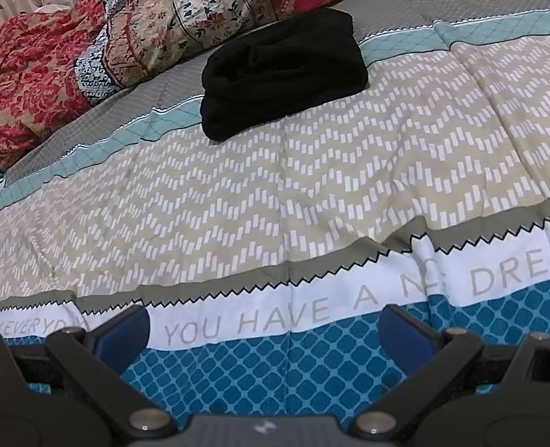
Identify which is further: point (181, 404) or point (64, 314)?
point (64, 314)

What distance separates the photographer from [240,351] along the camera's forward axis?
0.23m

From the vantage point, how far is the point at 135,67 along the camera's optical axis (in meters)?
0.68

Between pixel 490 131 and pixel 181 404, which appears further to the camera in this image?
pixel 490 131

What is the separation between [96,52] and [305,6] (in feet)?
1.45

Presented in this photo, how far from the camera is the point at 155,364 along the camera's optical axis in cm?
25.6

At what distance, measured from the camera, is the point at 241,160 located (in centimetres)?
39.4

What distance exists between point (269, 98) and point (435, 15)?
0.935ft

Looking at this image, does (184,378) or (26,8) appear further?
(26,8)

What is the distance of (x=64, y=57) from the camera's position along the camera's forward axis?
0.84m

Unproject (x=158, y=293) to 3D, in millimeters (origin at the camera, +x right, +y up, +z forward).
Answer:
(-95, -57, 302)

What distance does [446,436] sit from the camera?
50mm

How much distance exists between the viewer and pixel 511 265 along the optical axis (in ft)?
0.64

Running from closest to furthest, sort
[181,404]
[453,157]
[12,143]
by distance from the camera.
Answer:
1. [181,404]
2. [453,157]
3. [12,143]

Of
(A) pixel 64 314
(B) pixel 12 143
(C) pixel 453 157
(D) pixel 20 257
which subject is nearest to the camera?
(C) pixel 453 157

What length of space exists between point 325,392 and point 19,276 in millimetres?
401

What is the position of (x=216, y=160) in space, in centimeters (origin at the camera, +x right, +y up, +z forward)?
(-6.4, 6.9, 41.2)

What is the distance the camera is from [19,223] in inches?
20.55

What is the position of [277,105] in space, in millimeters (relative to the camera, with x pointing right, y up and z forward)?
(3, 131, 415)

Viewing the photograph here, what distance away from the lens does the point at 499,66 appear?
32.9 cm

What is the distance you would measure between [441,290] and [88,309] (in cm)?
29.5

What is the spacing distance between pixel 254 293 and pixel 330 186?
0.11 meters

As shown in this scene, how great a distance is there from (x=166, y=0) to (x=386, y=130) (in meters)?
0.59
